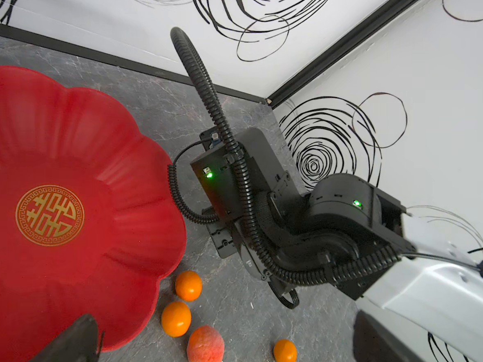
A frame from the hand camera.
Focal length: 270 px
### Find: distance between gripper tips and the red scalloped fruit bowl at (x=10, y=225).
24.8 cm

### Relative to my fingertips, how far to the side is the ribbed black conduit at (x=369, y=264)?
right by 9.4 cm

### Along the approach axis only, how far from the fingertips to the ribbed black conduit at (x=369, y=264)?
7.0 cm

